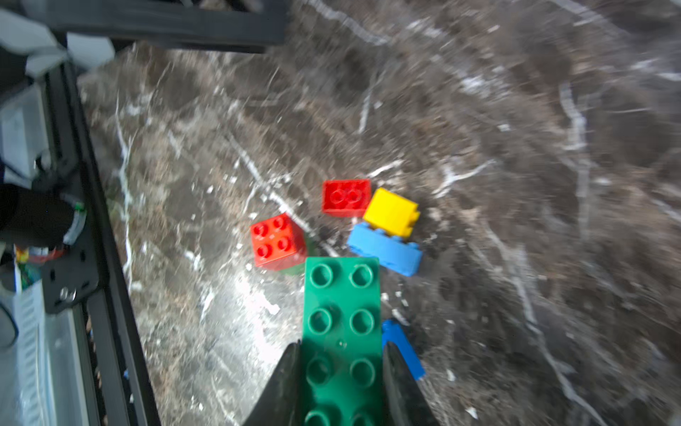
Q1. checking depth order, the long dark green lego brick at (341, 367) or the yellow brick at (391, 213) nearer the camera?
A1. long dark green lego brick

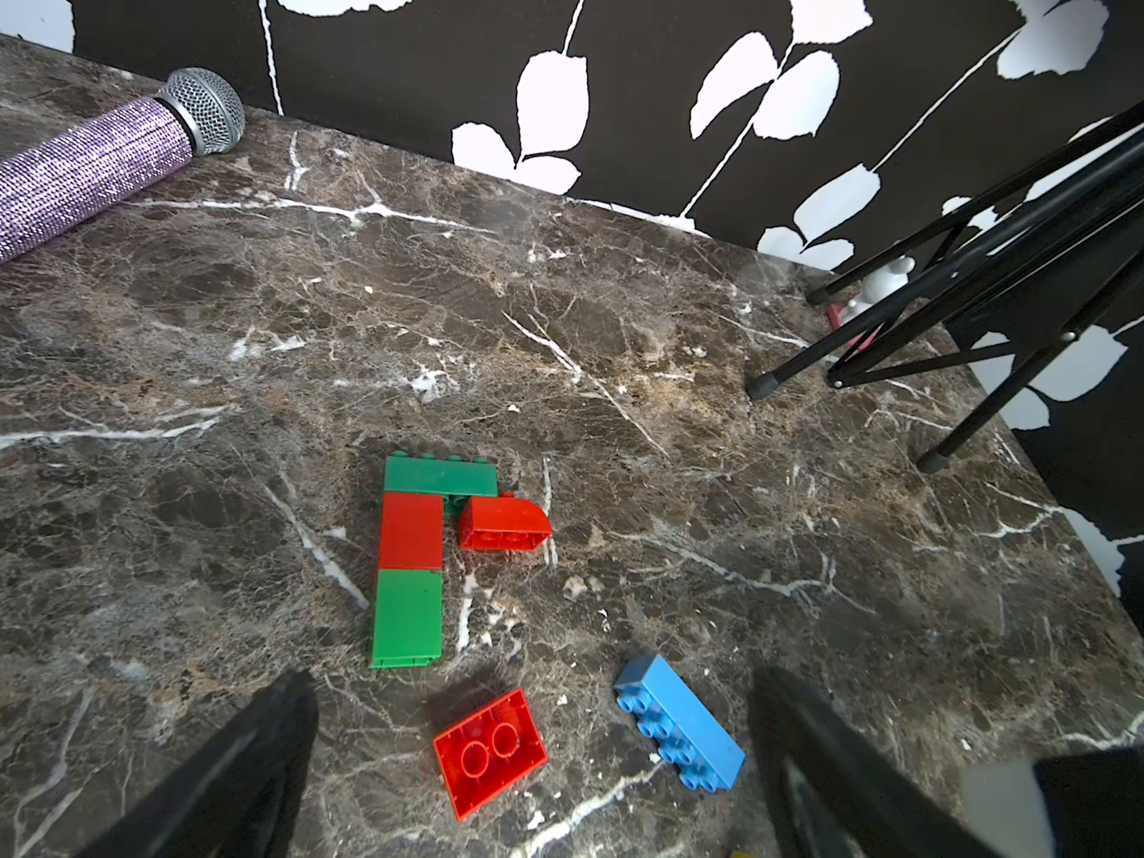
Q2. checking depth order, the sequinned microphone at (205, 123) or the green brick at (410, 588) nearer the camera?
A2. green brick

